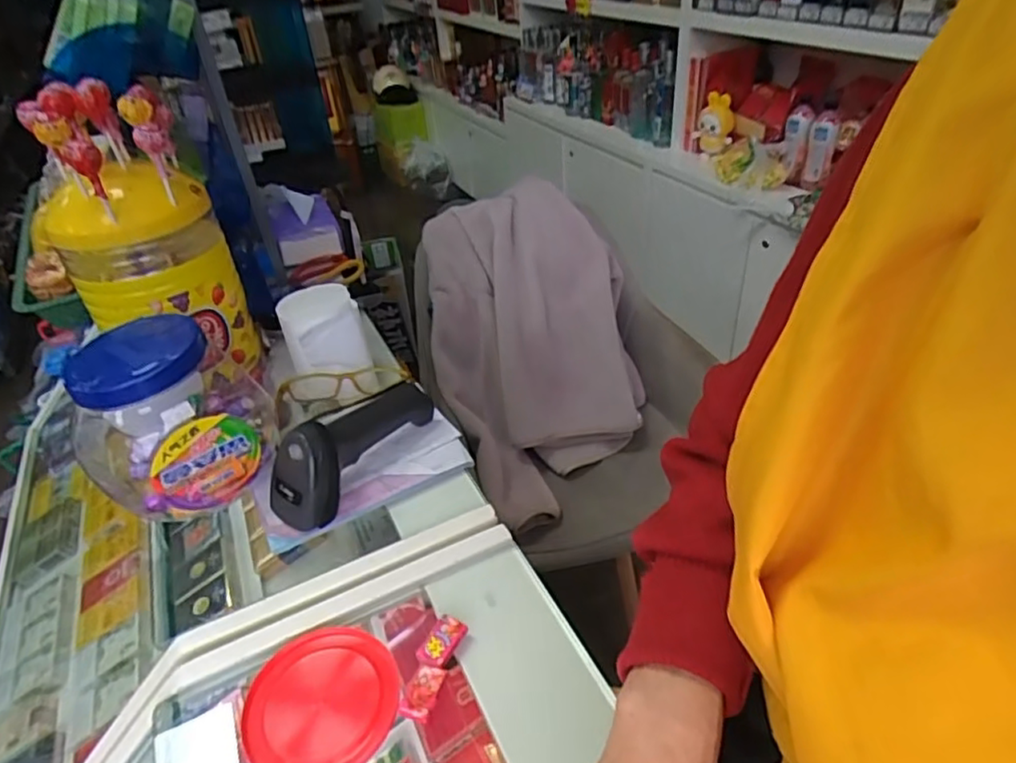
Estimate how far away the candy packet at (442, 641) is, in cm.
45.2
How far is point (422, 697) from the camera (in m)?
0.416
